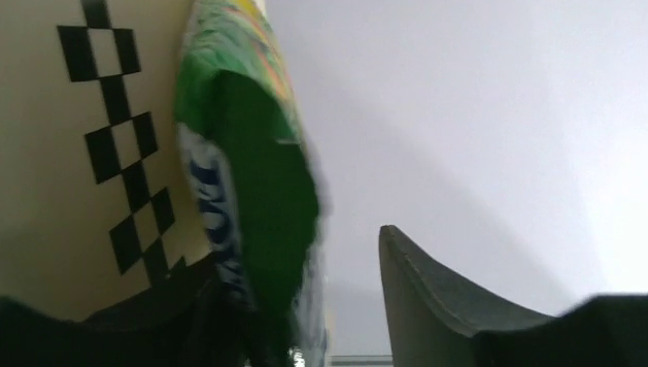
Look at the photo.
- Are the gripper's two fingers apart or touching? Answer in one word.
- Apart
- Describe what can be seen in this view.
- A mostly green package with some yellow and white areas and blue lettering is near the black gripper. On one side of it is a beige surface with a dark pattern, and on the other is a plain, pale surface. The picture is somewhat blurry.
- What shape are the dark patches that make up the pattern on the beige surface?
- They are roughly square.
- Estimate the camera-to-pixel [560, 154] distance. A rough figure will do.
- 20 in.
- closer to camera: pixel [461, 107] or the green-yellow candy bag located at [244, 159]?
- The green-yellow candy bag located at [244, 159].
